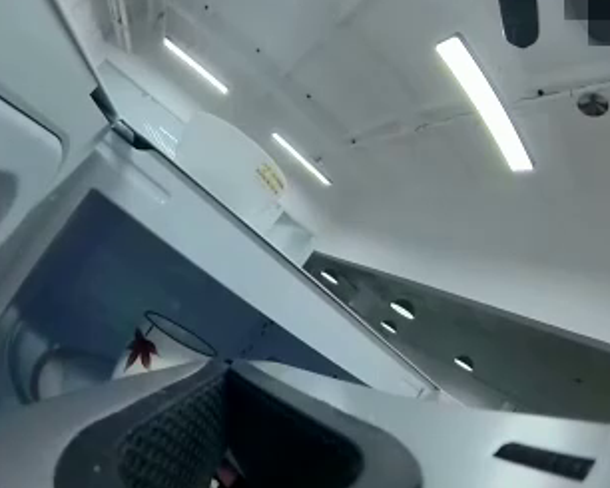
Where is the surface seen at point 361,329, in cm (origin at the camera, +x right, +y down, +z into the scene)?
(3.9, 5.8, 20.8)

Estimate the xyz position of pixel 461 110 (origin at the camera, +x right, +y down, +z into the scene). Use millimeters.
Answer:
(1756, -1394, 3072)

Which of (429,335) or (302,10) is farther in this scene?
(429,335)

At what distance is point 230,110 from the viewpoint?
17.163 feet

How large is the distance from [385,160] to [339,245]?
1609 millimetres

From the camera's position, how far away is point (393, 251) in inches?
172.16

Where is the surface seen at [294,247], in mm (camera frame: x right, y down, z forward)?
(-198, 76, 5680)

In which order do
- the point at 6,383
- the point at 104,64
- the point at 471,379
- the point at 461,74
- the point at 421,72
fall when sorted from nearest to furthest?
1. the point at 6,383
2. the point at 461,74
3. the point at 421,72
4. the point at 104,64
5. the point at 471,379

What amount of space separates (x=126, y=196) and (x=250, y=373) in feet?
0.31

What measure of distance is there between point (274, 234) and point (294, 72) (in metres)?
2.79

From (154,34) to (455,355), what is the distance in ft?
25.74

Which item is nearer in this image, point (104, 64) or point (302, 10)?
point (302, 10)

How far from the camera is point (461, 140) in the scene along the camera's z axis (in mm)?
3433

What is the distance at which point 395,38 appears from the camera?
2.74m

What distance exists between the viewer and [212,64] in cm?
478.4

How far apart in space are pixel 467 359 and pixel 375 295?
6.336 ft

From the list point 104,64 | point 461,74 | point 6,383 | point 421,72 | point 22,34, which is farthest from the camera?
point 104,64

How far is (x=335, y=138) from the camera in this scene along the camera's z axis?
16.471 feet

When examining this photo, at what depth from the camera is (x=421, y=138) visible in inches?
150.54

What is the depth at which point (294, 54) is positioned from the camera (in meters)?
3.76

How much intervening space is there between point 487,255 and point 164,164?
382.4 cm

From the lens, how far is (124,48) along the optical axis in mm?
4021

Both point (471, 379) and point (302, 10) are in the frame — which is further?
point (471, 379)
